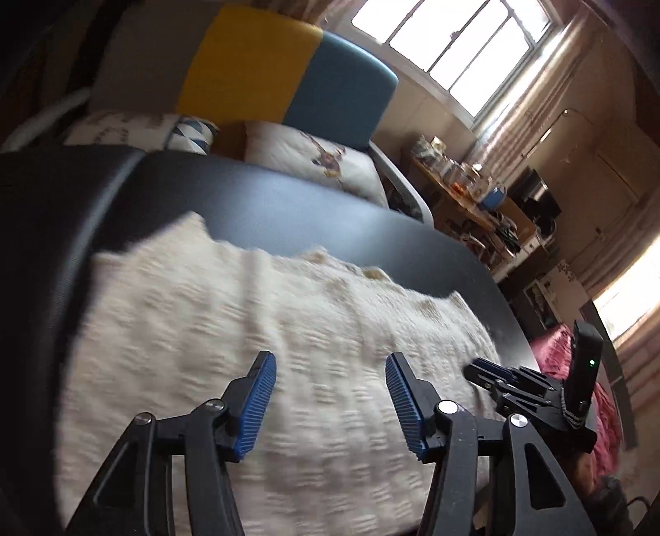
Prompt: Depth reading at the spot at pixel <199, 141>? No need to be exact.
Response: About 534 mm

Prompt: What depth does the camera see the spot at pixel <240, 87> at? No need to be exact.
Response: About 592 mm

Prompt: Please compute the straight-line distance between the spot at pixel <329, 231> and the spot at pixel <388, 316>. No need to be exact.
Response: About 158 mm

Prompt: What is the distance between the camera and the spot at pixel <225, 192>? No need to be exact.
Response: About 293 mm

Prompt: checking depth order, the spot at pixel <227, 342> or the spot at pixel <388, 316> nearer the camera?
Response: The spot at pixel <227, 342>

